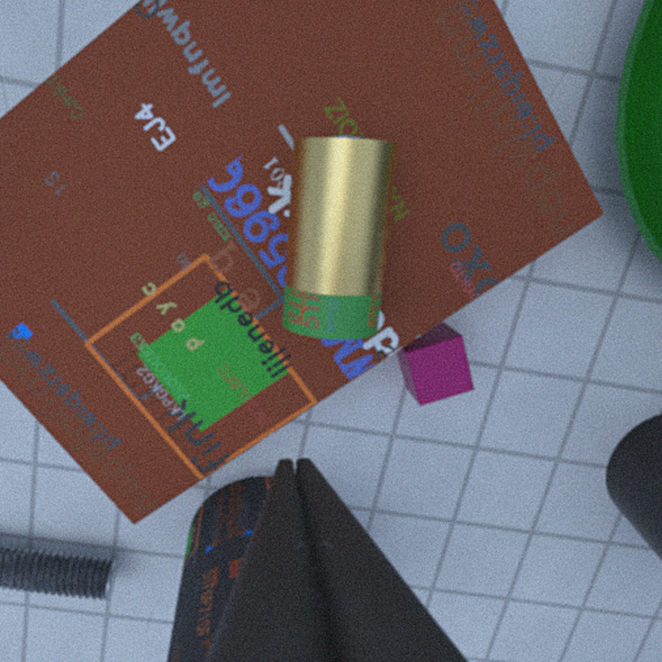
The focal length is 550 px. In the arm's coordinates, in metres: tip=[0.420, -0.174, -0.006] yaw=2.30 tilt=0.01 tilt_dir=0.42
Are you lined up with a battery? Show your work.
Battery: at (338, 236)
Where the gripper would land: (276, 357)
Gap right in the image: about 0.017 m
Gap up in the image: about 0.049 m
Image right, in the arm's axes = (cos(yaw), sin(yaw)) = (cos(2.30), sin(2.30)) = (-0.666, 0.746)
Image up, in the arm's axes = (-sin(yaw), cos(yaw)) = (-0.746, -0.666)
Move = gap right * image right + gap up * image up = 0.017 * (-0.666, 0.746) + 0.049 * (-0.746, -0.666) = (-0.048, -0.020) m
Goal = tip + move = (0.420, -0.174) + (-0.048, -0.020) = (0.372, -0.194) m
Length of the move = sqrt((-0.048)^2 + (-0.020)^2) = 0.052 m
Lined up (within 0.02 m)? 0.052 >= 0.02, so no
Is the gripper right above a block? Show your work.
Block: at (436, 365)
Where the gripper would land: (276, 357)
Gap right in the image: about 0.066 m
Gap up in the image: about -0.008 m
Image right, in the arm's axes = (cos(yaw), sin(yaw)) = (cos(2.30), sin(2.30)) = (-0.666, 0.746)
Image up, in the arm's axes = (-sin(yaw), cos(yaw)) = (-0.746, -0.666)
Move = gap right * image right + gap up * image up = 0.066 * (-0.666, 0.746) + (-0.008) * (-0.746, -0.666) = (-0.038, 0.055) m
Goal = tip + move = (0.420, -0.174) + (-0.038, 0.055) = (0.382, -0.119) m
Length of the move = sqrt((-0.038)^2 + 0.055^2) = 0.067 m
Lined up (within 0.02 m)? 0.067 >= 0.02, so no
